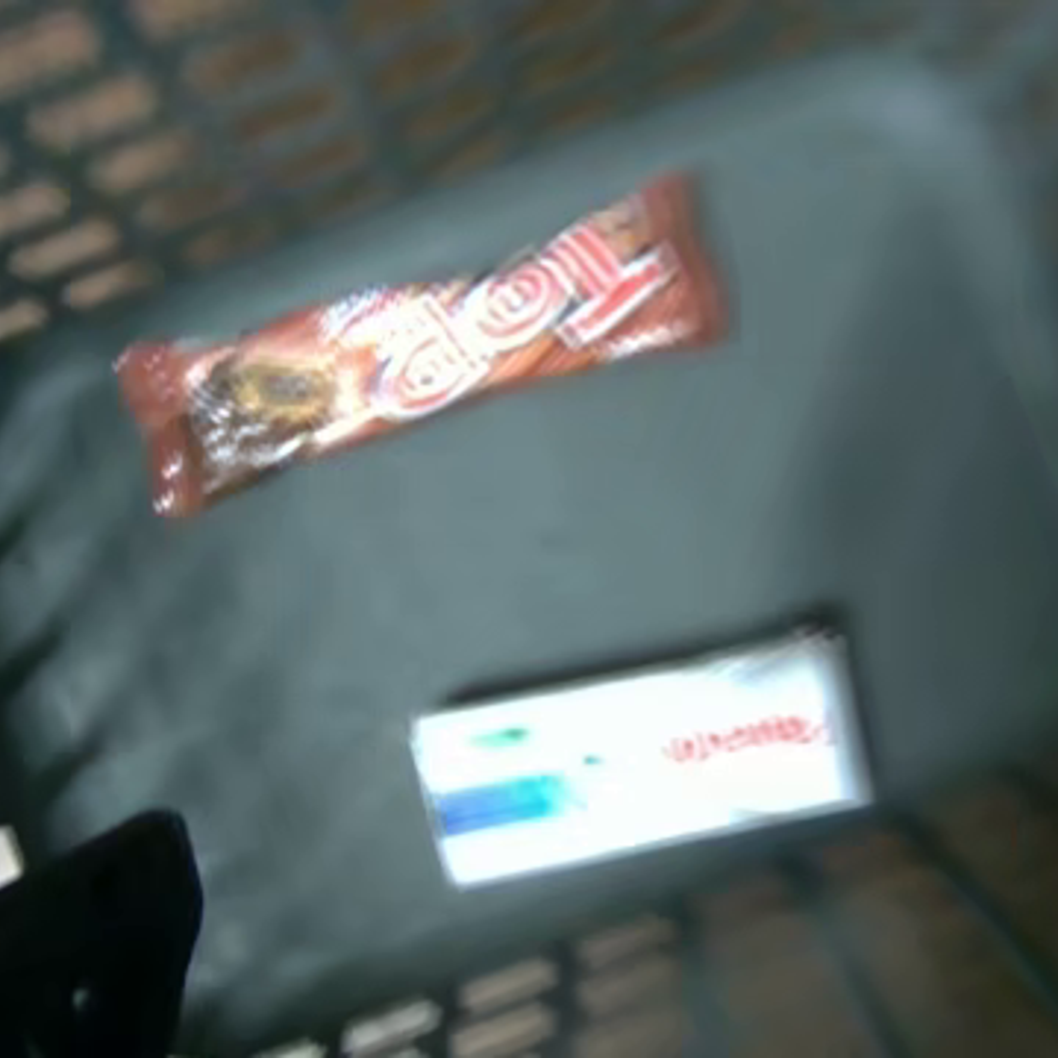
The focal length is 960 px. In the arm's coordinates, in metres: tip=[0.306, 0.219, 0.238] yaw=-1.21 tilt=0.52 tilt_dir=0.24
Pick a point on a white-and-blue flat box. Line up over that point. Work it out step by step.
White-and-blue flat box: pixel (642, 753)
Where the gripper would land: (592, 681)
Offset right in the picture ≈ 0.015 m
Offset up in the picture ≈ -0.022 m
Picture right, in the arm's axes = (cos(yaw), sin(yaw)) = (cos(-1.21), sin(-1.21)) = (0.353, -0.936)
Picture up, in the arm's axes = (-sin(yaw), cos(yaw)) = (0.936, 0.353)
Move = offset right × picture right + offset up × picture up = 0.015 × (0.353, -0.936) + (-0.022) × (0.936, 0.353) = (-0.015, -0.022) m
Goal = tip + move = (0.306, 0.219) + (-0.015, -0.022) = (0.291, 0.197) m
Length of the move = √((-0.015)² + (-0.022)²) = 0.027 m
Lined up before moving (within 0.02 m)? 0.027 ≥ 0.02, so no
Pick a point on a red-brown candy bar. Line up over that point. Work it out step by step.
Red-brown candy bar: pixel (415, 336)
Where the gripper would land: (592, 681)
Offset right in the picture ≈ -0.058 m
Offset up in the picture ≈ 0.109 m
Picture right, in the arm's axes = (cos(yaw), sin(yaw)) = (cos(-1.21), sin(-1.21)) = (0.353, -0.936)
Picture up, in the arm's axes = (-sin(yaw), cos(yaw)) = (0.936, 0.353)
Move = offset right × picture right + offset up × picture up = -0.058 × (0.353, -0.936) + 0.109 × (0.936, 0.353) = (0.082, 0.093) m
Goal = tip + move = (0.306, 0.219) + (0.082, 0.093) = (0.388, 0.312) m
Length of the move = √(0.082² + 0.093²) = 0.124 m
Lined up before moving (within 0.02 m)? 0.124 ≥ 0.02, so no
